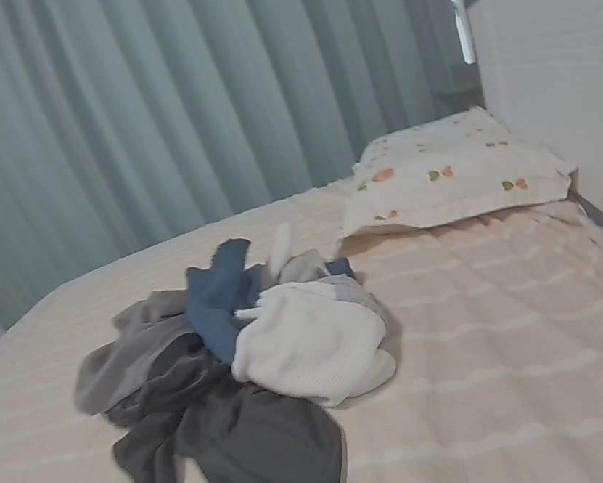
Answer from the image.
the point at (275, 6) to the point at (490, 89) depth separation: 0.4 m
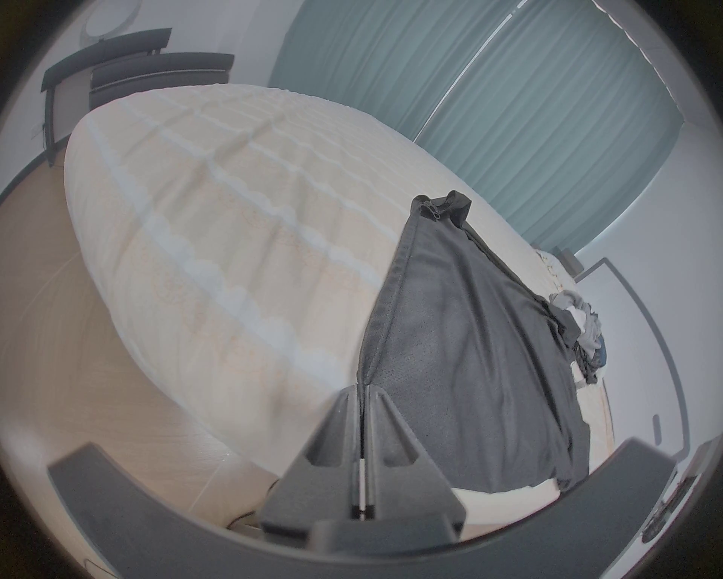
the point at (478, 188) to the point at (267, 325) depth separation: 1.2 m
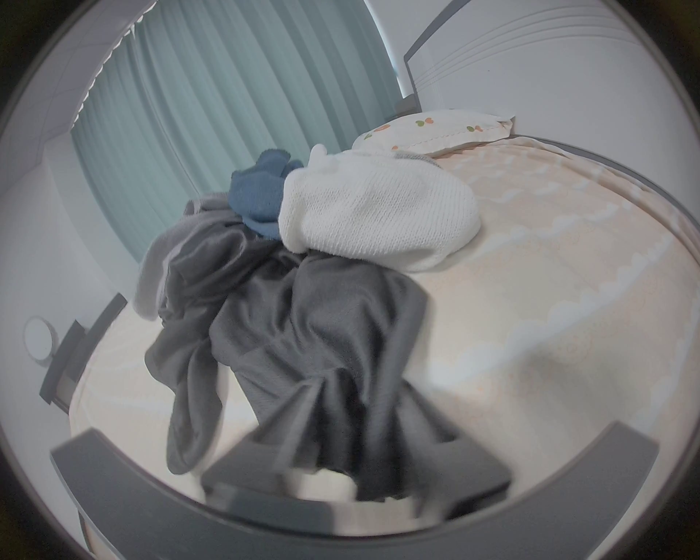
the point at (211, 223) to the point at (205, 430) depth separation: 0.1 m
